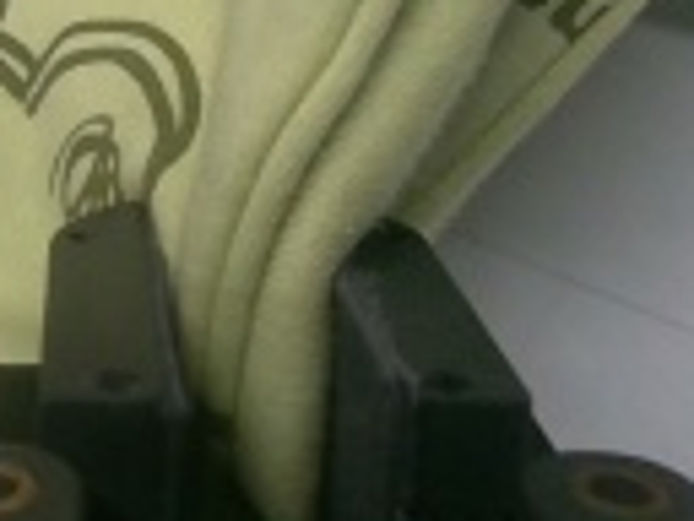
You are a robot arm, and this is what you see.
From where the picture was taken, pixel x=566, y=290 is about 0.157 m away.
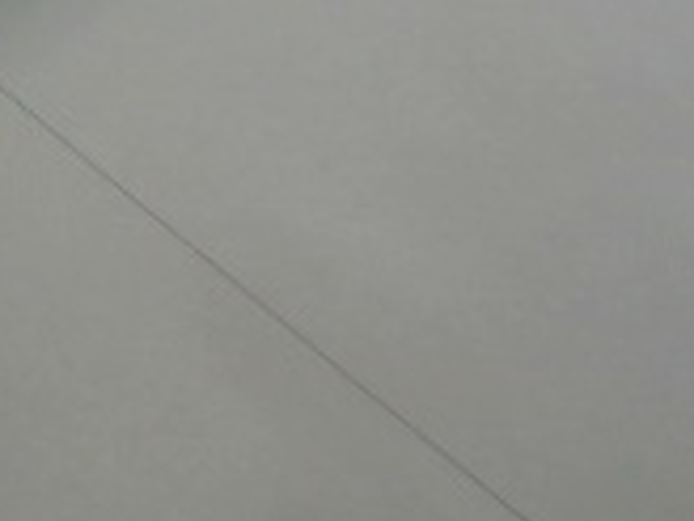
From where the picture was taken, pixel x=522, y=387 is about 0.223 m away.
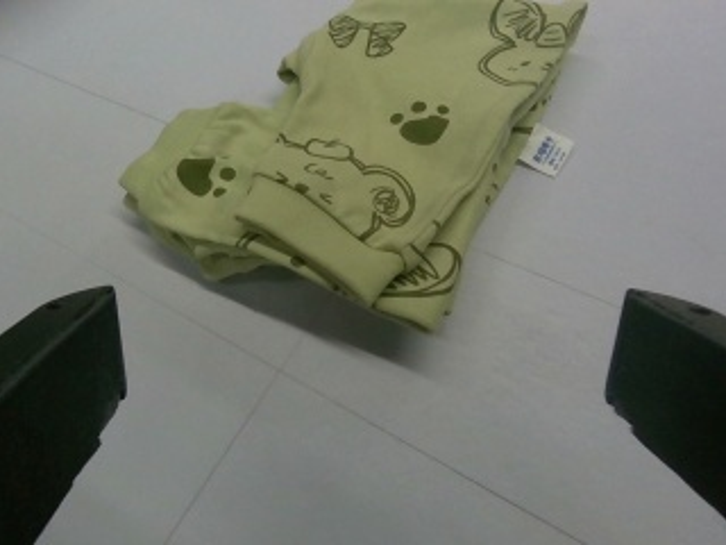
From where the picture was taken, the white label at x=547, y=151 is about 0.258 m away.
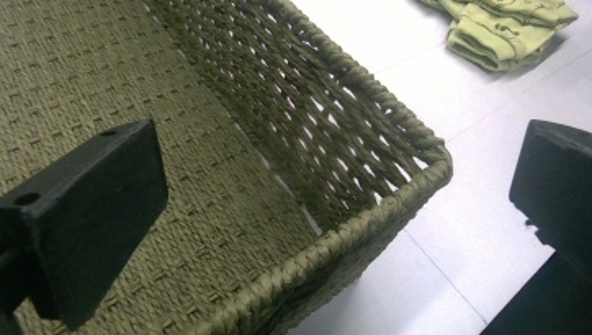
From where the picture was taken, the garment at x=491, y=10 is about 0.365 m away.
